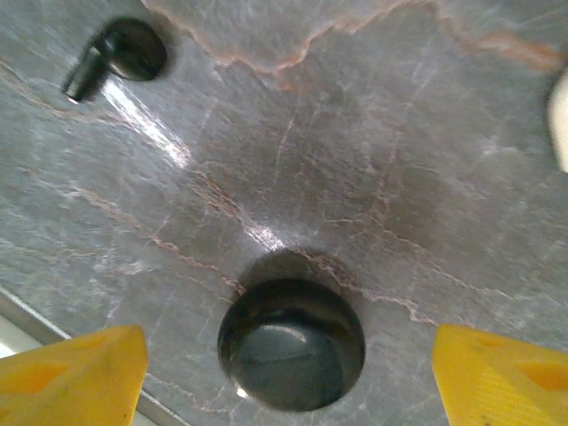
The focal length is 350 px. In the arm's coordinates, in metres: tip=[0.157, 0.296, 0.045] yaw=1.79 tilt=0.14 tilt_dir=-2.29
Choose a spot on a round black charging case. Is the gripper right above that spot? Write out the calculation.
Round black charging case: at (291, 344)
Where the gripper would land: (292, 313)
Gap right in the image ≈ 0.000 m
Gap up in the image ≈ -0.010 m
Image right, in the arm's axes = (cos(yaw), sin(yaw)) = (cos(1.79), sin(1.79)) = (-0.217, 0.976)
Image up, in the arm's axes = (-sin(yaw), cos(yaw)) = (-0.976, -0.217)
Move = gap right * image right + gap up * image up = 0.000 * (-0.217, 0.976) + (-0.010) * (-0.976, -0.217) = (0.010, 0.002) m
Target = tip + move = (0.157, 0.296) + (0.010, 0.002) = (0.167, 0.298) m
Distance to move = sqrt(0.010^2 + 0.002^2) = 0.010 m
Lined up (within 0.02 m)? 0.010 < 0.02, so yes
